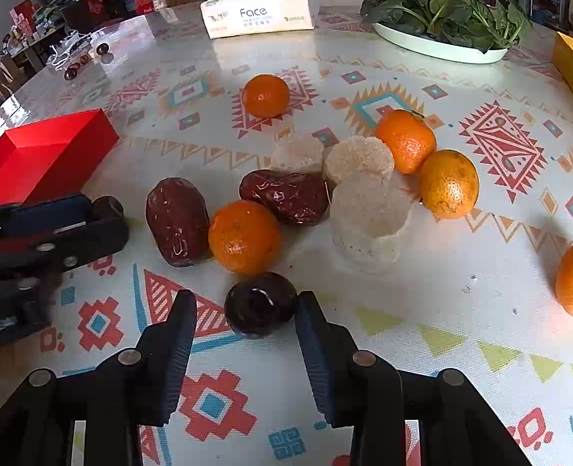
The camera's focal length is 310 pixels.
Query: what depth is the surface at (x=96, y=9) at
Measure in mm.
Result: Estimated at 2264 millimeters.
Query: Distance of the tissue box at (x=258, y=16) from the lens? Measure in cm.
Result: Approximately 30.1 centimeters.
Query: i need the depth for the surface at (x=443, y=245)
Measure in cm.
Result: I'd say 13.8 centimeters.
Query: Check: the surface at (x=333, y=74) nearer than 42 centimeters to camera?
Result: Yes.
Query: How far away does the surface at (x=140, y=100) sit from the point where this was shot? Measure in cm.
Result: It's roughly 27.6 centimeters from the lens.
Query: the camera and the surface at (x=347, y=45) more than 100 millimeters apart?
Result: Yes.
